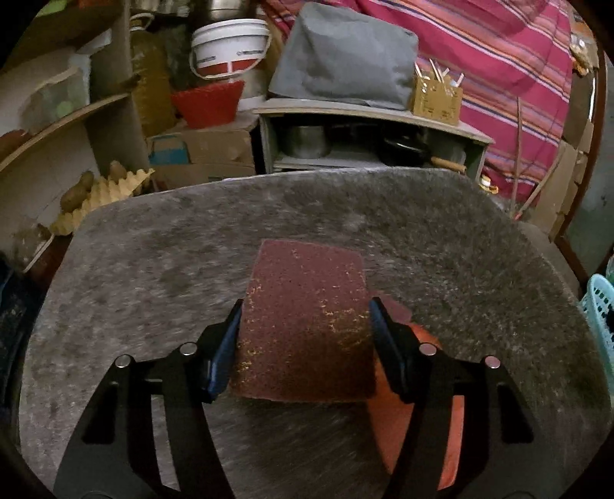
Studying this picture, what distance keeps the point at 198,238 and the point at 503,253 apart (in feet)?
1.22

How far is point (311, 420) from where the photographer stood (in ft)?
0.40

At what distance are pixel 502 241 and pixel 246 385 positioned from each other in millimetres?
335

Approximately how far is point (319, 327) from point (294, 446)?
9.1cm

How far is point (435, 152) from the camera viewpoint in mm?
730

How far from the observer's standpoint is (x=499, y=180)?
1.00m

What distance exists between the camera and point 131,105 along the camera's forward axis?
1.425 feet

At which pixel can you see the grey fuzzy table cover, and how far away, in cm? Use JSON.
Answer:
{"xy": [154, 269], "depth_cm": 21.3}

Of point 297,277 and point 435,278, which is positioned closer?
point 297,277

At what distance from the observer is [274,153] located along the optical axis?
2.405ft

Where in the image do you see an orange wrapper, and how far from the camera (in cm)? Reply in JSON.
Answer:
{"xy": [393, 416], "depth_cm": 10.8}

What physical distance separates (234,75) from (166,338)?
2.710 feet

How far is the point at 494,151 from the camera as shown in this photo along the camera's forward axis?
2.949ft

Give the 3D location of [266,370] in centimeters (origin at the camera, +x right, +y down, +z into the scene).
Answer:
(-1.6, 5.0, 8.6)

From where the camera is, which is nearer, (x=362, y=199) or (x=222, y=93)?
(x=362, y=199)

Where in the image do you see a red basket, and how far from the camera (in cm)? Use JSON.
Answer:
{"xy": [207, 102], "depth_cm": 53.2}

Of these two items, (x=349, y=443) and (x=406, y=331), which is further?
(x=349, y=443)

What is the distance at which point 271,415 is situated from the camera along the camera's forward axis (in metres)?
0.12

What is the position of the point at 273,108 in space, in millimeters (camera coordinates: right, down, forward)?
(-94, -386, 590)

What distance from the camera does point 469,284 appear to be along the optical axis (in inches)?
7.72

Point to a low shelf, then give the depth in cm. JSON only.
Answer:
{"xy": [368, 111], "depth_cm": 57.2}

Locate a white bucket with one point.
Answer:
[228, 46]
